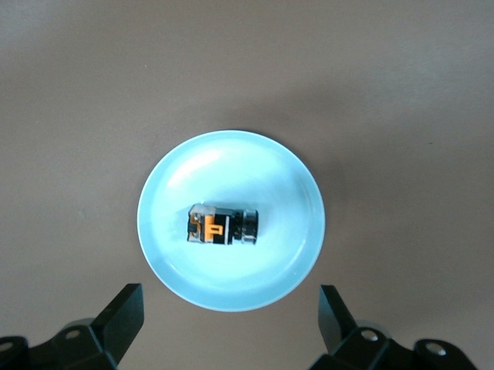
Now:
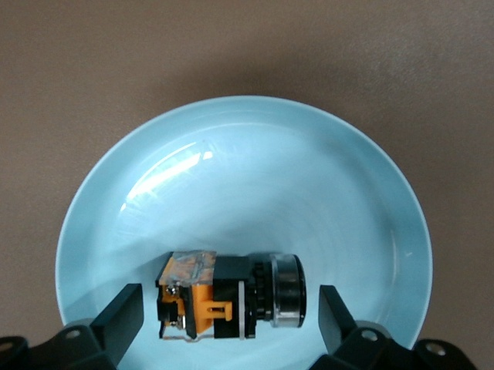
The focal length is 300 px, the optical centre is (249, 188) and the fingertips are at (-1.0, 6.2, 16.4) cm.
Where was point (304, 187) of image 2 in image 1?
[265, 177]
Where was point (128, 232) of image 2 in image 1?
[173, 192]
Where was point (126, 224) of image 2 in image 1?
[173, 188]
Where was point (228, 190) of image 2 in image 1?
[226, 174]
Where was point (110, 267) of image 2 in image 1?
[164, 209]
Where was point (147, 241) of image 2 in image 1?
[183, 197]
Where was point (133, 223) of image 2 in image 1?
[176, 188]
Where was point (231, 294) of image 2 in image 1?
[222, 222]
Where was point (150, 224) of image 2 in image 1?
[185, 189]
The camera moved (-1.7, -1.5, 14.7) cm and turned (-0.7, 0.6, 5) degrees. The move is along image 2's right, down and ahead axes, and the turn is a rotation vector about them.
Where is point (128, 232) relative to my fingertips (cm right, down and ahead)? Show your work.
In image 1: (173, 192)
Lens distortion: small
Without the rotation = (173, 192) rotated by (0.7, -0.6, -5) degrees = (170, 195)
Parallax in x = 170 − 128 = 42 px
Pixels from centre = 170 − 249 = -79 px
Depth = (focal length × move right − pixels from centre × move ahead) / parallax = (300 × (-1.7) − (-79) × 14.7) / 42 = (-510 − (-1161.3)) / 42 = 651.3 / 42 = 15.5 cm
Right of the camera = (x − centre x) × depth / focal length = (128 − 249) × 15.5 / 300 = -6.3 cm
Down from the camera = (y − centre y) × depth / focal length = (232 − 188) × 15.5 / 300 = 2.3 cm
Offset = (right, down, depth) − fingertips = (-6.3, 2.3, 15.5) − (-1.0, 6.2, 16.4) = (-5.3, -3.9, -0.9) cm
If I closed now, would that point be between the fingertips? no
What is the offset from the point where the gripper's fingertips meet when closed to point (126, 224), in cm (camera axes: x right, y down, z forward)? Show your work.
In image 1: (173, 188)
Lens distortion: small
Without the rotation = (173, 188) rotated by (0.7, -0.6, -5) degrees = (170, 191)
Parallax in x = 170 − 126 = 44 px
Pixels from centre = 170 − 249 = -79 px
Depth = (focal length × move right − pixels from centre × move ahead) / parallax = (300 × (-1.7) − (-79) × 14.7) / 44 = (-510 − (-1161.3)) / 44 = 651.3 / 44 = 14.8 cm
Right of the camera = (x − centre x) × depth / focal length = (126 − 249) × 14.8 / 300 = -6.1 cm
Down from the camera = (y − centre y) × depth / focal length = (224 − 188) × 14.8 / 300 = 1.8 cm
Offset = (right, down, depth) − fingertips = (-6.1, 1.8, 14.8) − (-1.0, 6.2, 16.4) = (-5.1, -4.4, -1.6) cm
If I closed now, would that point be between the fingertips? no
